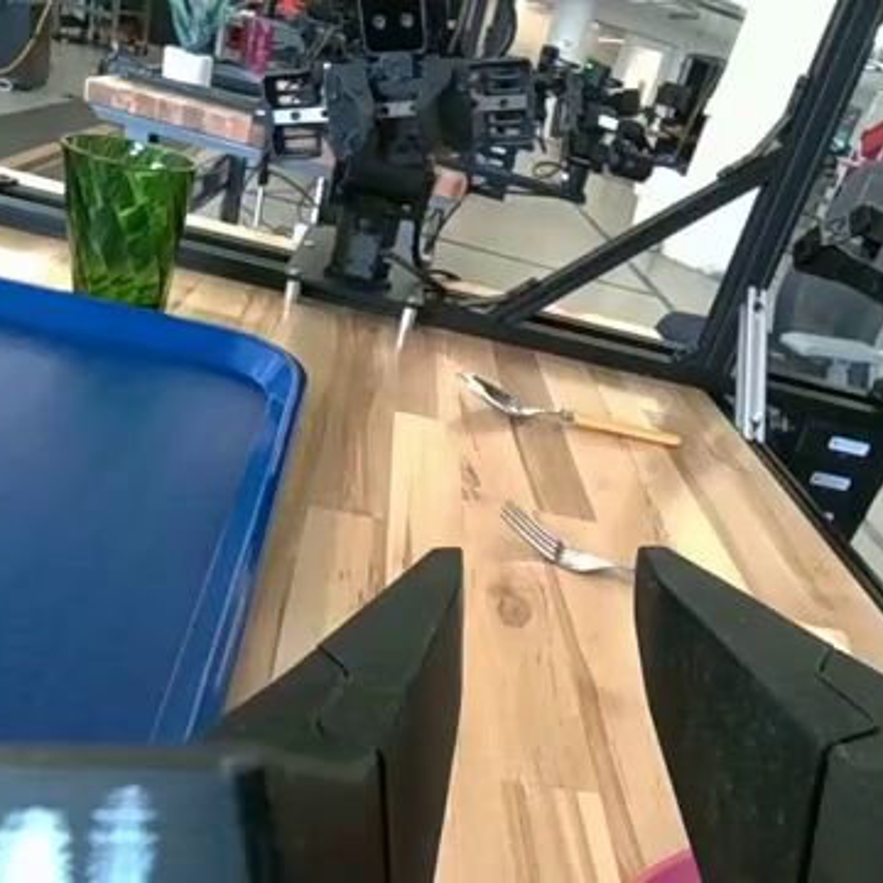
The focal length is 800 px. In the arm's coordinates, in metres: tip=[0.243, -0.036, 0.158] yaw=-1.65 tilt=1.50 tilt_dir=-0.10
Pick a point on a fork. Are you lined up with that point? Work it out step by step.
Fork: at (570, 560)
Going straight down, the gripper lands: below the image
Offset right in the image ≈ 0.081 m
Offset up in the image ≈ 0.295 m
Image right, in the arm's axes = (cos(yaw), sin(yaw)) = (cos(-1.65), sin(-1.65)) = (-0.079, -0.997)
Image up, in the arm's axes = (-sin(yaw), cos(yaw)) = (0.997, -0.079)
Move = offset right × image right + offset up × image up = 0.081 × (-0.079, -0.997) + 0.295 × (0.997, -0.079) = (0.288, -0.104) m
Target = tip + move = (0.243, -0.036) + (0.288, -0.104) = (0.531, -0.140) m
Length of the move = √(0.288² + (-0.104)²) = 0.306 m
Lined up (within 0.02 m)? 0.306 ≥ 0.02, so no
